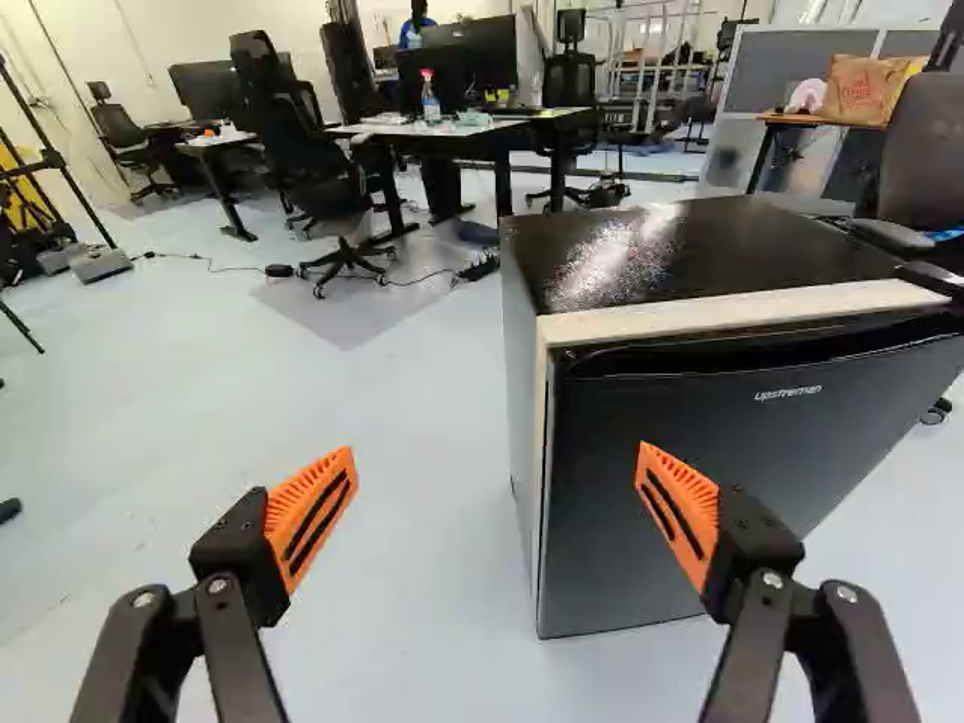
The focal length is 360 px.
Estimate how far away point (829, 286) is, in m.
0.379
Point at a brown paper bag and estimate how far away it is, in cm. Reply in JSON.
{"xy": [859, 91], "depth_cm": 191.1}
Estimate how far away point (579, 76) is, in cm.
231.2
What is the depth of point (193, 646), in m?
0.105
